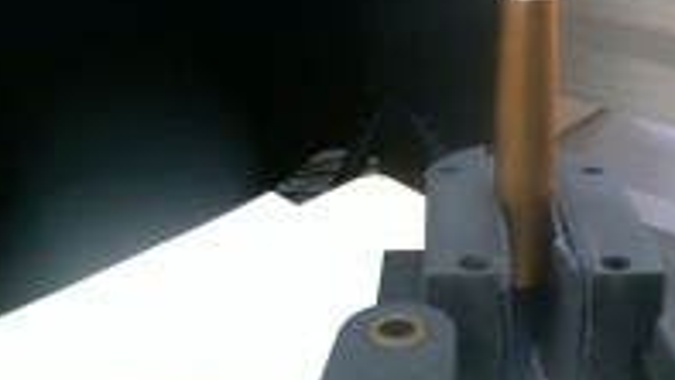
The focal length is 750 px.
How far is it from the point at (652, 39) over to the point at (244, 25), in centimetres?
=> 80.4
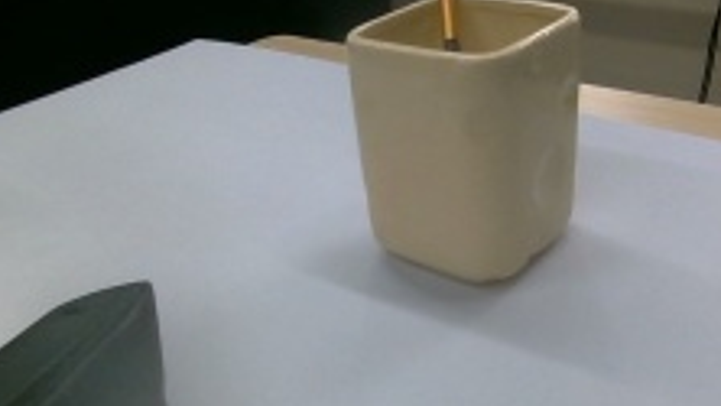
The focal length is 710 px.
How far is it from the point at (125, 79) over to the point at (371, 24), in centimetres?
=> 40.2
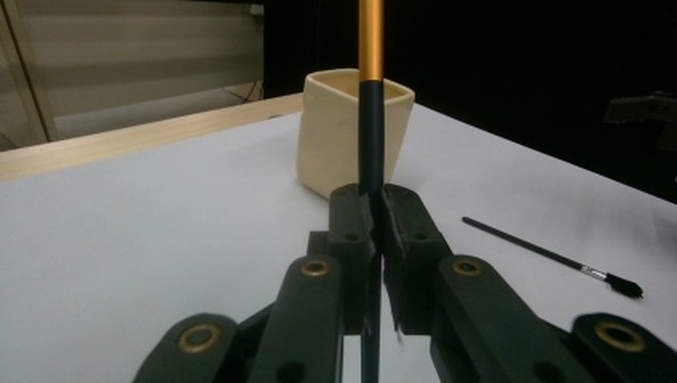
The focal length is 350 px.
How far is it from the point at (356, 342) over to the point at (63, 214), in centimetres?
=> 24.5
